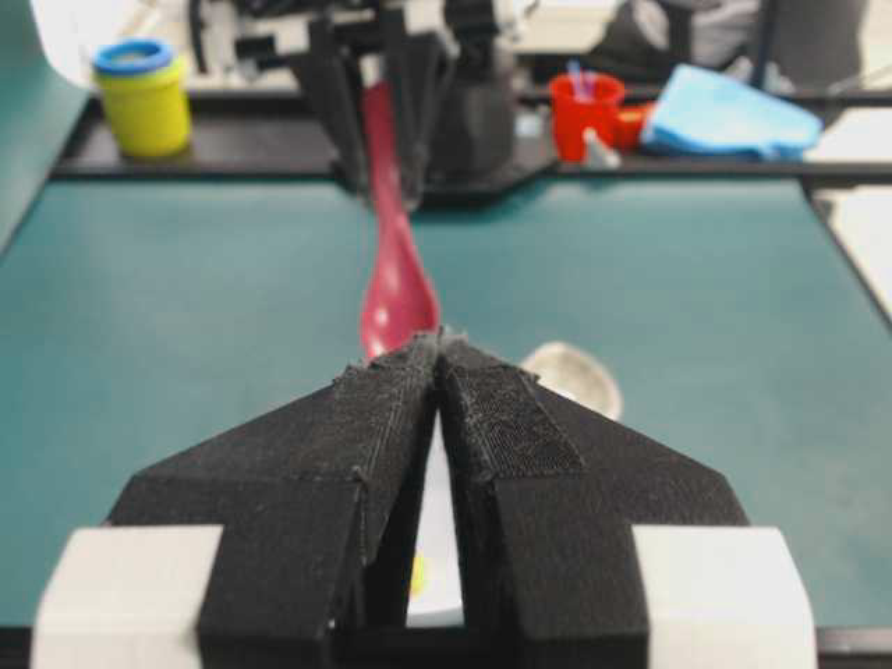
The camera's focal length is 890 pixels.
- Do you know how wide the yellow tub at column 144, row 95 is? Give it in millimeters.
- 74 mm
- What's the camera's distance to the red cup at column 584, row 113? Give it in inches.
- 31.7 in
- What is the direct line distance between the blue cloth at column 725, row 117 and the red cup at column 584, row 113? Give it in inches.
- 6.1 in
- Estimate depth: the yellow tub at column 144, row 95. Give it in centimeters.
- 77.8 cm
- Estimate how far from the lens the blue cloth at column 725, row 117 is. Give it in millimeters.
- 858 mm
